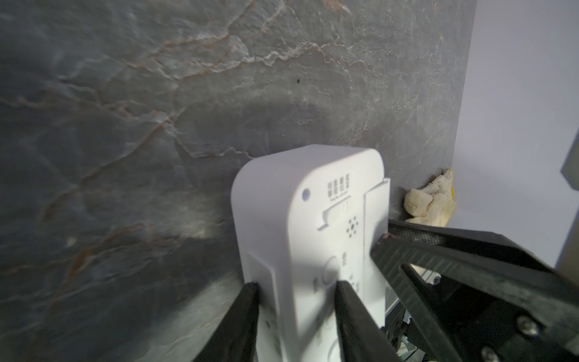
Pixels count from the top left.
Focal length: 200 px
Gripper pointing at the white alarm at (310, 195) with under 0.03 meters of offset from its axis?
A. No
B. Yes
A
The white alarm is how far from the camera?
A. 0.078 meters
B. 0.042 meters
A
